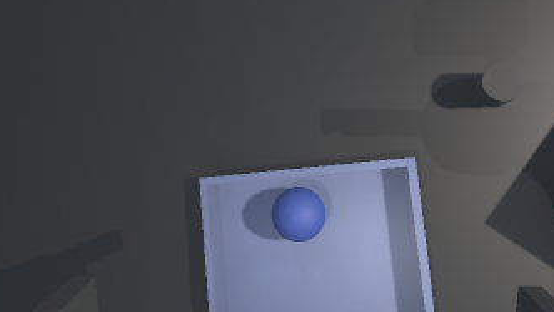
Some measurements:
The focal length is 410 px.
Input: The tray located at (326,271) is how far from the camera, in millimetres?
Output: 341 millimeters from the camera.
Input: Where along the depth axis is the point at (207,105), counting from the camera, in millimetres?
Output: It's 382 millimeters away.
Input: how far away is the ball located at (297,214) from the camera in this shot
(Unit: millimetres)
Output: 306 millimeters or so.
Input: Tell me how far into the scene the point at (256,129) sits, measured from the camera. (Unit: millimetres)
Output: The camera is 366 millimeters from the point at (256,129).
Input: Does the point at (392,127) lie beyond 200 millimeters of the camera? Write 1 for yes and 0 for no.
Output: 1
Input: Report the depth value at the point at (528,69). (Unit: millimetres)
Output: Somewhere near 295 millimeters.
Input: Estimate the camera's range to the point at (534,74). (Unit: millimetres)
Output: It's 293 millimeters away.
